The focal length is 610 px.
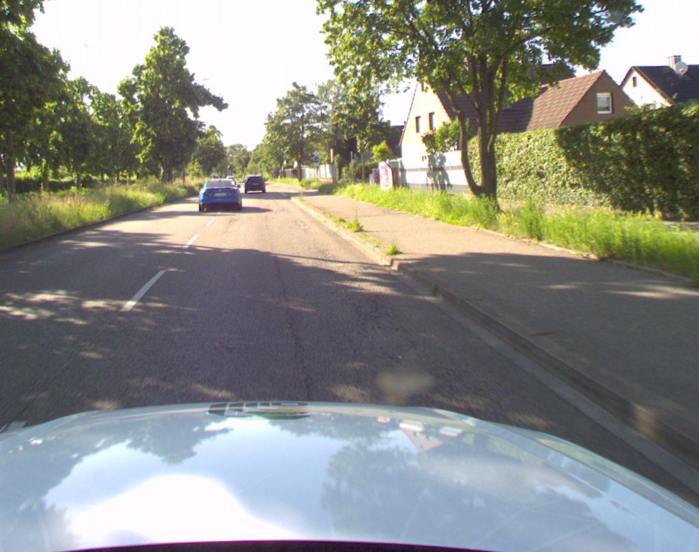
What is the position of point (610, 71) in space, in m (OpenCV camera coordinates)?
(13.62, -10.81, 33.70)

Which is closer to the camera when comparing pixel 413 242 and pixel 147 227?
pixel 413 242

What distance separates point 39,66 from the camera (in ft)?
41.8

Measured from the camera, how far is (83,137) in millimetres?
58211

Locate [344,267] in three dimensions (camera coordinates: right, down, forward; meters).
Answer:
(-0.15, -0.17, 10.35)

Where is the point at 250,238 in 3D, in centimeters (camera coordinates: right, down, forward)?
(-243, -88, 1447)

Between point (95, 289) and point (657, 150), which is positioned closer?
point (95, 289)

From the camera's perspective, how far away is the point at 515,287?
7.57m

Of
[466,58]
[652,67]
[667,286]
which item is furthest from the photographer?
[652,67]

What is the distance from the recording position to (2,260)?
36.4 feet

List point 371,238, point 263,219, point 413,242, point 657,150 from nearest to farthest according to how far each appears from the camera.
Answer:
point 413,242, point 371,238, point 657,150, point 263,219

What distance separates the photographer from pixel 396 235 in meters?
13.2

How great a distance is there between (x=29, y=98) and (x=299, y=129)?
5604 centimetres

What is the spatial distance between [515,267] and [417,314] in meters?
2.32

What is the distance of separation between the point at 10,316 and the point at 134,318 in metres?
1.47

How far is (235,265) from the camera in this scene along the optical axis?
33.8 feet

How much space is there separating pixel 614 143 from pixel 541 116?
22.0m

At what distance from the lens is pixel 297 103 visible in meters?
66.7

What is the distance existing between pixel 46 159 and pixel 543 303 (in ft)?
175

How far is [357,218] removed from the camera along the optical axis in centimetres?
1826

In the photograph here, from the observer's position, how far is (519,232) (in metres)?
12.1

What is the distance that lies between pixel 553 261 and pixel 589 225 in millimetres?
1675

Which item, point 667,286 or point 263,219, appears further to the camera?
point 263,219
